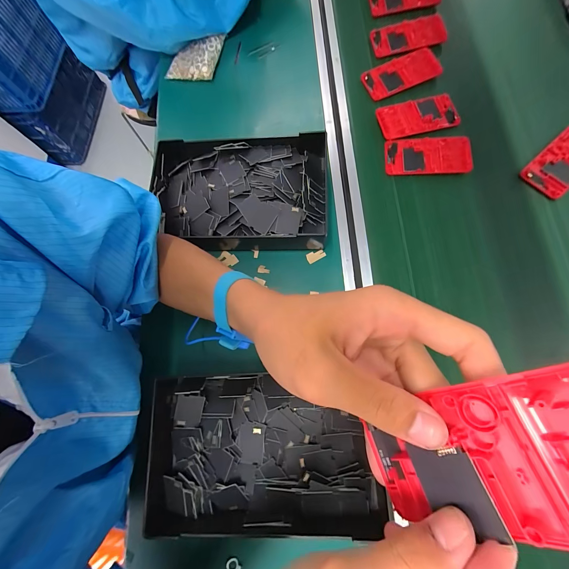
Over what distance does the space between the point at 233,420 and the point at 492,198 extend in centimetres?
47.4

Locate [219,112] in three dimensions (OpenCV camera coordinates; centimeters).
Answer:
(-13.9, -37.1, 58.7)

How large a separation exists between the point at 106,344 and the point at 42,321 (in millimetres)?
64

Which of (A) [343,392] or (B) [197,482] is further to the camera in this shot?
(B) [197,482]

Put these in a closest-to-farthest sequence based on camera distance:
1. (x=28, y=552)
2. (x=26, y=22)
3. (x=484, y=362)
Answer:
(x=484, y=362) → (x=28, y=552) → (x=26, y=22)

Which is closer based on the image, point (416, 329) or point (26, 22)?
point (416, 329)

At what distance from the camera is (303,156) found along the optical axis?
40.1 centimetres

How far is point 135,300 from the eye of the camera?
11.48 inches

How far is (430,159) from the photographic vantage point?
41.1 cm

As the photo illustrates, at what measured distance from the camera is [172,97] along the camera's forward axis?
575mm

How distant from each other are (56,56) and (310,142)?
149.2cm

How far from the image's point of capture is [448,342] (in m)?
0.13

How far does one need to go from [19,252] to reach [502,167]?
1.914ft

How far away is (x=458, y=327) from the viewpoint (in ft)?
0.44

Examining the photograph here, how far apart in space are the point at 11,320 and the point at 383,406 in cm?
23.4

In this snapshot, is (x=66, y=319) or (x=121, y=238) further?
(x=121, y=238)

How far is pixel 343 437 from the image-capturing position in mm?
318

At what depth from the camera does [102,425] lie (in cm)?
27.9

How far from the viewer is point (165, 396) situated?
0.35 metres

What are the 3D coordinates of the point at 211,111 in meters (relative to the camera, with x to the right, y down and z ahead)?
(-0.158, -0.374, 0.587)

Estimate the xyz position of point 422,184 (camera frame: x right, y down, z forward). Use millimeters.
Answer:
(209, -151, 412)

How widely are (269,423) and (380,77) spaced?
1.854ft

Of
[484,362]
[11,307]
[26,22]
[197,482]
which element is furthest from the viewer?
[26,22]
